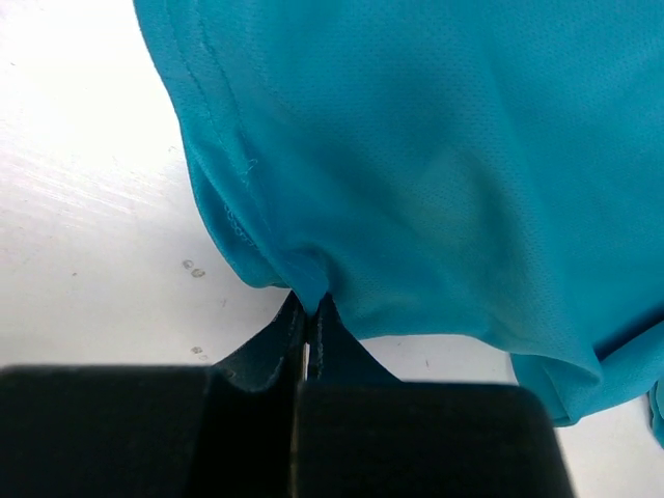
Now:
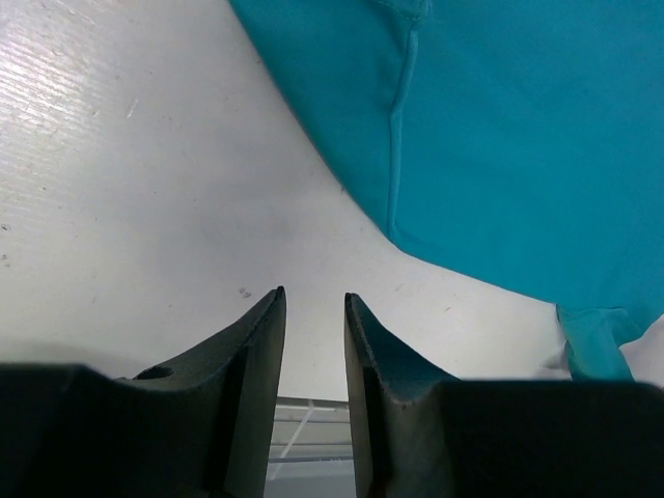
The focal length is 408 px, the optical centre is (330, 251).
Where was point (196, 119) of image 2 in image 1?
out of view
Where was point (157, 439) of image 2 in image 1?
on the gripper
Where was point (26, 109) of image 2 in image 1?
out of view
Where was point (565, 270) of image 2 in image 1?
out of view
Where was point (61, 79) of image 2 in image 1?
out of view
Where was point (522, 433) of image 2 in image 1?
on the gripper
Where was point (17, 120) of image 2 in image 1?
out of view
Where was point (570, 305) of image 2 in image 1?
out of view
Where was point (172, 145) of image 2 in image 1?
out of view
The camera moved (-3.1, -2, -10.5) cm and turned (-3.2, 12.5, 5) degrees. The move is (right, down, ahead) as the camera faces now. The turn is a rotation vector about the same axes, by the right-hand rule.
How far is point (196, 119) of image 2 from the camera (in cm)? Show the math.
In image 1: out of view, so can't triangulate
Depth ≈ 18.1 cm
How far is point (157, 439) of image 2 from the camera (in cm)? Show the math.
In image 1: it moves with the camera, so can't triangulate
Depth ≈ 4.9 cm
